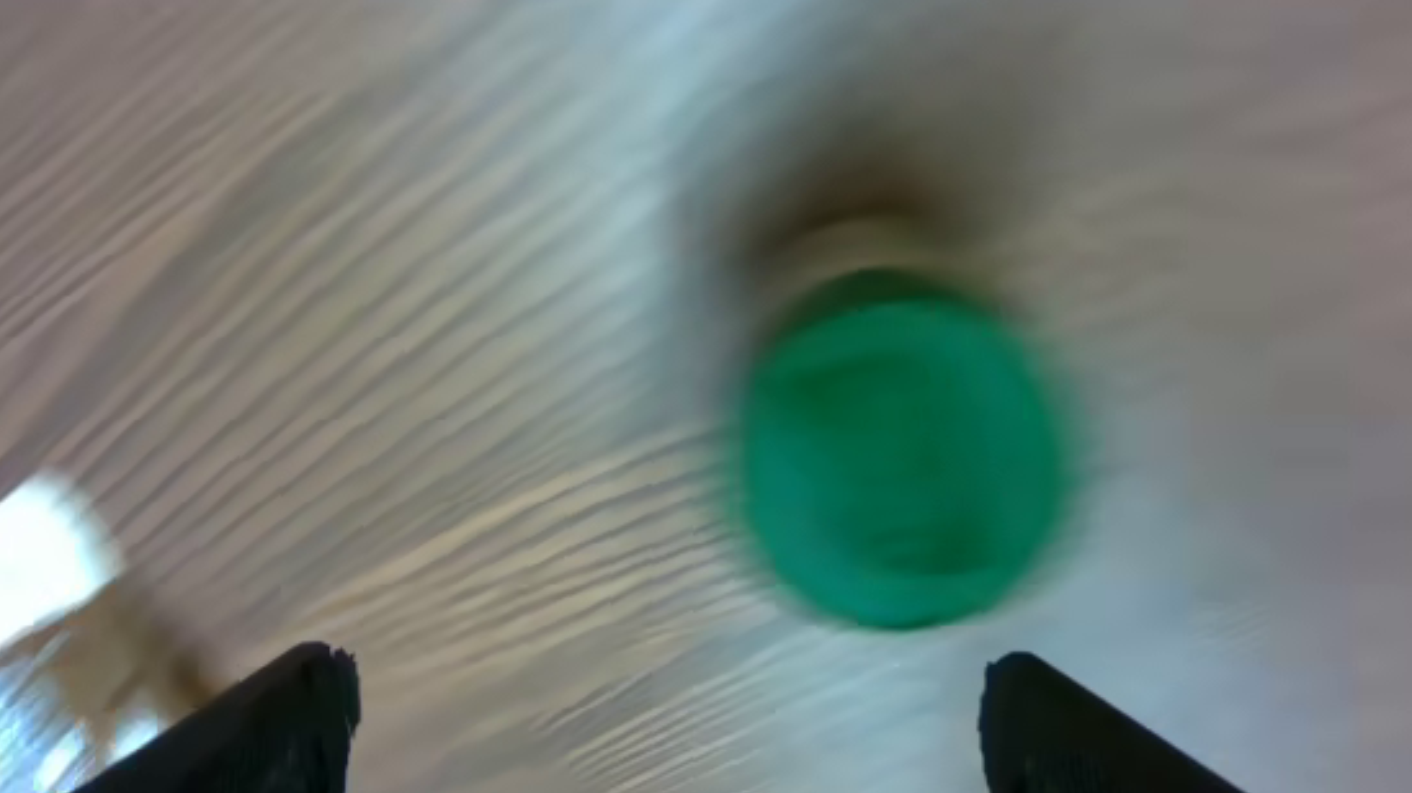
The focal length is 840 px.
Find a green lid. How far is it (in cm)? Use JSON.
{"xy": [903, 454], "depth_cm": 16.0}
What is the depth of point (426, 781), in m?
0.306
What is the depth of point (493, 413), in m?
0.249
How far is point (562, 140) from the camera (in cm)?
21.8
